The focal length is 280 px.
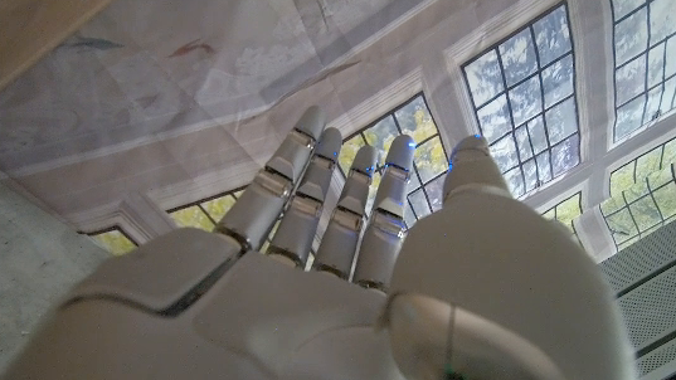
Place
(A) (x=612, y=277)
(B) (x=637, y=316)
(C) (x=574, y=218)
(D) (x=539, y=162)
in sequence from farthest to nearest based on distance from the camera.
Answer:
(A) (x=612, y=277), (B) (x=637, y=316), (C) (x=574, y=218), (D) (x=539, y=162)

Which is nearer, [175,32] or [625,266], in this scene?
[175,32]

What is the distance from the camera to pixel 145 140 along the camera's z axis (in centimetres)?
42.7

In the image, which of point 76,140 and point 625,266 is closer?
point 76,140

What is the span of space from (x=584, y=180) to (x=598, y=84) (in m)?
0.172

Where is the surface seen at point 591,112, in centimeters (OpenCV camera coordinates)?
(43.9, -12.3, 48.6)

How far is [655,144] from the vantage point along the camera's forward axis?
535 millimetres

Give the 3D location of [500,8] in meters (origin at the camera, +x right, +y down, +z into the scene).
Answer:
(0.233, -0.240, 0.412)

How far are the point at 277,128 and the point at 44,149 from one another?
0.336m

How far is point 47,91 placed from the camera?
1.317 ft

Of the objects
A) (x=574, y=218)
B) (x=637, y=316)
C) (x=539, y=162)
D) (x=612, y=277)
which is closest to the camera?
(x=539, y=162)

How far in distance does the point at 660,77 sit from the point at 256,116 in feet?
2.219

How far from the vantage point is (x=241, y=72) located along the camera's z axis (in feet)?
1.340

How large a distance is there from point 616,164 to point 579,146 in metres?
0.111

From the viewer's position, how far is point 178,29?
38.9 centimetres

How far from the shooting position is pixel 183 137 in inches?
16.94

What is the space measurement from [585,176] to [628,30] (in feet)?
0.755

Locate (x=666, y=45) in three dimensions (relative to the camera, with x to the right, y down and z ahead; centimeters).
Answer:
(53.5, -21.6, 46.0)

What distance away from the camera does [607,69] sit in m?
0.461

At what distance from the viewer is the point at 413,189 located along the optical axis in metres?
0.491

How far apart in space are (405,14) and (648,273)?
5.025 feet

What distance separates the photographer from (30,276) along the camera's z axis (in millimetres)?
460

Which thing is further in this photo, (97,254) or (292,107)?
(97,254)
